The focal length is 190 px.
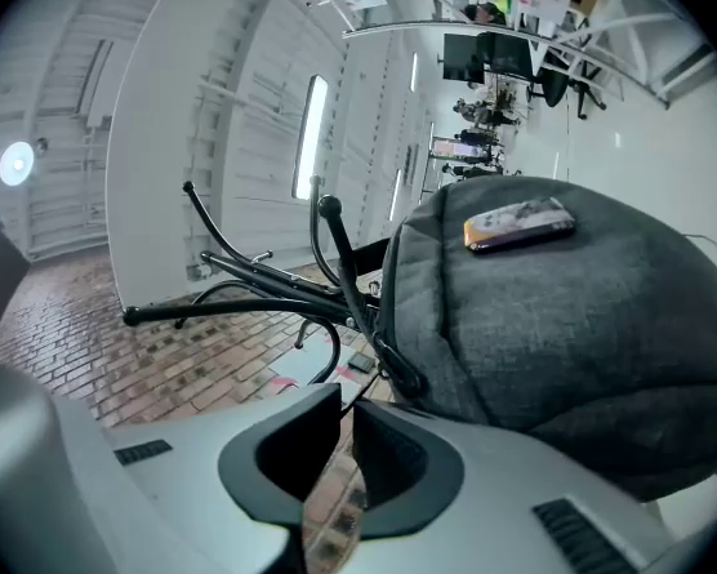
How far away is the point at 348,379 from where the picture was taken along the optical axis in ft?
2.127

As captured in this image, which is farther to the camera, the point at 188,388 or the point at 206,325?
the point at 206,325

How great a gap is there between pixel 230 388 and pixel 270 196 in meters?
1.876

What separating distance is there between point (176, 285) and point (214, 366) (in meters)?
0.760

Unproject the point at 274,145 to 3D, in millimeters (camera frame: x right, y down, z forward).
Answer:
(-827, -1418, 1608)

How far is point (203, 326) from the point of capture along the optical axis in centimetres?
74.2

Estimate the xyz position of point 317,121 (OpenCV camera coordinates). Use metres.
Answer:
(-0.367, -1.539, 1.489)

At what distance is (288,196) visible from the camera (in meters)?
2.025

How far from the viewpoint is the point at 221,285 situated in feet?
1.065

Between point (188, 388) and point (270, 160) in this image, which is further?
point (270, 160)

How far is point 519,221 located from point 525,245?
2.2 centimetres

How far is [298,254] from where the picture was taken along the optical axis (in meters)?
2.491

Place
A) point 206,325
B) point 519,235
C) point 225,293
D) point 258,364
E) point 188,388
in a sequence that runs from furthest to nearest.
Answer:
point 225,293 > point 206,325 > point 258,364 > point 188,388 > point 519,235

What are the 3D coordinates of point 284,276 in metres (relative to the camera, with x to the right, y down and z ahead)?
(-0.108, -0.015, 0.272)

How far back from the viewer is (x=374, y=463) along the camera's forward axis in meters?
0.073

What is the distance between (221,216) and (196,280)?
1.764ft

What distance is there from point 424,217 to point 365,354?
2.406ft

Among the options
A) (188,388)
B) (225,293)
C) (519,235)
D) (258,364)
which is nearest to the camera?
(519,235)

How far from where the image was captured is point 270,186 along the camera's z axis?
1.759m

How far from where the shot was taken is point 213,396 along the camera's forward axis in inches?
18.05

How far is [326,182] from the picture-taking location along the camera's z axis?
254.2 cm

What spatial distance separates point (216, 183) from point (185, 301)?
957 mm

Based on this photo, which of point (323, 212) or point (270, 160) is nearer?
point (323, 212)
